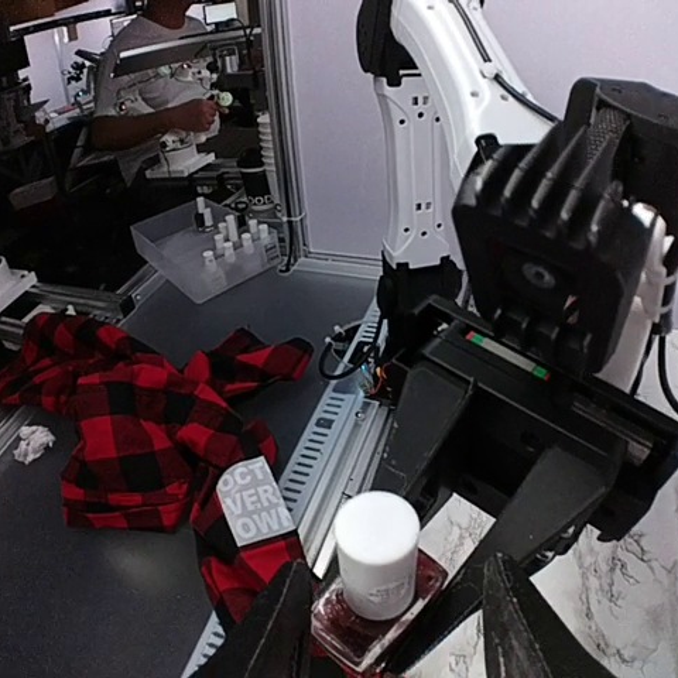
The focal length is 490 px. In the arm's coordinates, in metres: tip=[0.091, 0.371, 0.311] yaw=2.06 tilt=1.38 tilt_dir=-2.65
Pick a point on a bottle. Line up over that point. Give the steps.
Bottle: at (390, 579)
Where the gripper would land: (397, 581)
Error right in the image ≈ -0.002 m
Error up in the image ≈ -0.004 m
Image right, in the arm's axes = (cos(yaw), sin(yaw)) = (cos(2.06), sin(2.06)) = (-0.470, 0.883)
Image up, in the arm's axes = (-sin(yaw), cos(yaw)) = (-0.883, -0.470)
Move = error right · image right + error up · image up = -0.002 · (-0.470, 0.883) + (-0.004) · (-0.883, -0.470) = (0.004, 0.000) m
New position = tip + move = (0.091, 0.371) + (0.004, 0.000) = (0.095, 0.371) m
Distance to move = √(0.004² + 0.000²) = 0.004 m
Lined up before moving (within 0.02 m)? 0.004 < 0.02, so yes
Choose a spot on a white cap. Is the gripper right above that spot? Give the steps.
White cap: at (377, 526)
Where the gripper would land: (397, 581)
Error right in the image ≈ -0.004 m
Error up in the image ≈ 0.002 m
Image right, in the arm's axes = (cos(yaw), sin(yaw)) = (cos(2.06), sin(2.06)) = (-0.470, 0.883)
Image up, in the arm's axes = (-sin(yaw), cos(yaw)) = (-0.883, -0.470)
Move = error right · image right + error up · image up = -0.004 · (-0.470, 0.883) + 0.002 · (-0.883, -0.470) = (0.000, -0.004) m
New position = tip + move = (0.091, 0.371) + (0.000, -0.004) = (0.091, 0.367) m
Distance to move = √(0.000² + (-0.004)²) = 0.004 m
Lined up (within 0.02 m)? 0.004 < 0.02, so yes
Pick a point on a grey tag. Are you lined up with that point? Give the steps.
Grey tag: at (257, 516)
Where the gripper would land: (397, 581)
Error right in the image ≈ -0.107 m
Error up in the image ≈ 0.161 m
Image right, in the arm's axes = (cos(yaw), sin(yaw)) = (cos(2.06), sin(2.06)) = (-0.470, 0.883)
Image up, in the arm's axes = (-sin(yaw), cos(yaw)) = (-0.883, -0.470)
Move = error right · image right + error up · image up = -0.107 · (-0.470, 0.883) + 0.161 · (-0.883, -0.470) = (-0.092, -0.170) m
New position = tip + move = (0.091, 0.371) + (-0.092, -0.170) = (-0.001, 0.201) m
Distance to move = √((-0.092)² + (-0.170)²) = 0.193 m
Lined up (within 0.02 m)? 0.193 ≥ 0.02, so no
